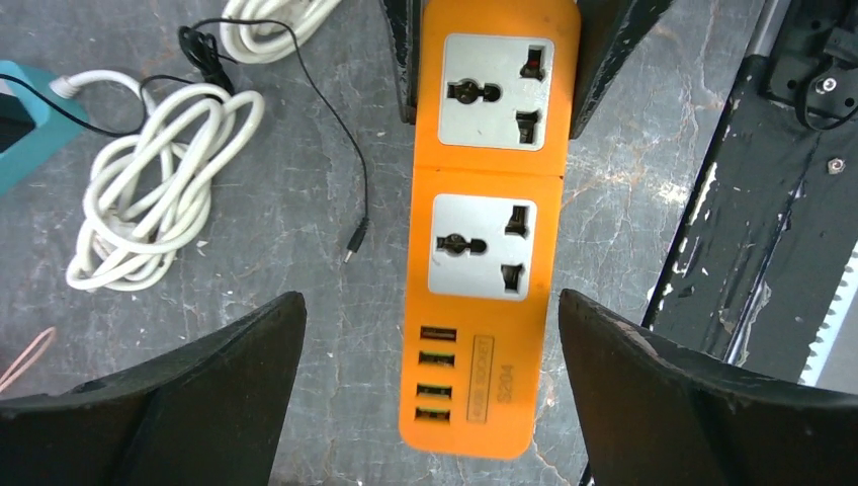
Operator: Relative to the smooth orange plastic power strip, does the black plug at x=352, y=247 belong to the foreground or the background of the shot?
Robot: The background.
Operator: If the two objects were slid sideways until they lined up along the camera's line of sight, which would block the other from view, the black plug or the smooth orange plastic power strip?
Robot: The smooth orange plastic power strip.
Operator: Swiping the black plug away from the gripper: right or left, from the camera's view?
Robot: Left.
